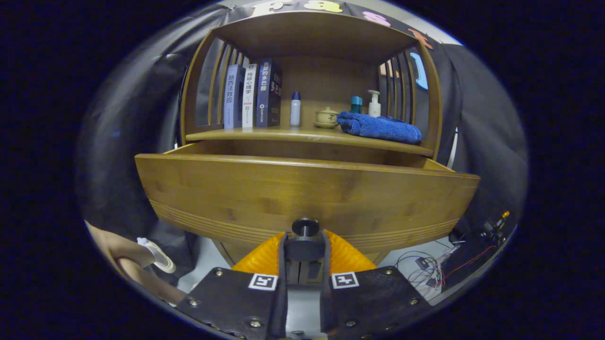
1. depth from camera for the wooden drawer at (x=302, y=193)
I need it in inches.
Roughly 5.4 in.
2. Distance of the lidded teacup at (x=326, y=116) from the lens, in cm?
44.9 cm, roughly.
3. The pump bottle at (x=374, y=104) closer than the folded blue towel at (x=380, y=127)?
No.
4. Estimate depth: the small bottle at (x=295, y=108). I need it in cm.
Depth: 45.4 cm.
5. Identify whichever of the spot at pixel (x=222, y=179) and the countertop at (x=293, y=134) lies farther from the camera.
The countertop at (x=293, y=134) is more distant.
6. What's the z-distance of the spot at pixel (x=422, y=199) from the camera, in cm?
That's 14.2 cm.
